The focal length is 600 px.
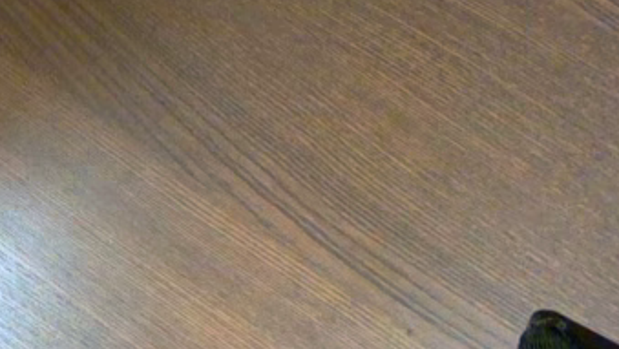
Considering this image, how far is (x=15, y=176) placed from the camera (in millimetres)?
324

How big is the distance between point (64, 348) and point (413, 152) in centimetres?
22.6

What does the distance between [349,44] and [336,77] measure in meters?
0.017

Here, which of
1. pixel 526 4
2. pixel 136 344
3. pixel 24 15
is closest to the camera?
pixel 526 4

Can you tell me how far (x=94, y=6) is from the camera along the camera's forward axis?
0.999 ft

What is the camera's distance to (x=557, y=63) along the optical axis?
29.1 centimetres

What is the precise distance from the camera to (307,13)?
297mm

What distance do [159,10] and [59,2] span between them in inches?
2.30

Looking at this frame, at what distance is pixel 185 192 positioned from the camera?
31.6 cm

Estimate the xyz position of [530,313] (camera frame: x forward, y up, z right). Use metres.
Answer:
(0.311, -0.067, 0.107)

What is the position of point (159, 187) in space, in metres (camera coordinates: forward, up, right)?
(0.317, -0.007, -0.082)

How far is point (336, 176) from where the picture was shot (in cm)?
30.8

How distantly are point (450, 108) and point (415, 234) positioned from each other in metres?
0.065

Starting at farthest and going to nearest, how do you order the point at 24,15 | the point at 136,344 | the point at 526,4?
the point at 136,344
the point at 24,15
the point at 526,4

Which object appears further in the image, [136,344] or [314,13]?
[136,344]

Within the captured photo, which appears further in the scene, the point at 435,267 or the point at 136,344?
the point at 136,344

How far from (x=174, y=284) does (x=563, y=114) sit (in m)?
0.215

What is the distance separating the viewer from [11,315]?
33.7 centimetres

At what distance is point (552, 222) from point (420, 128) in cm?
7.6

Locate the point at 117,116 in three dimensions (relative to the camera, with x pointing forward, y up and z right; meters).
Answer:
(0.313, 0.032, -0.105)

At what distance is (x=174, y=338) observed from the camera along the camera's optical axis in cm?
33.0

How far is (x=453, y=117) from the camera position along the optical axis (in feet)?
0.981

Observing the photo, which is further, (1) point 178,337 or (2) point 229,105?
(1) point 178,337
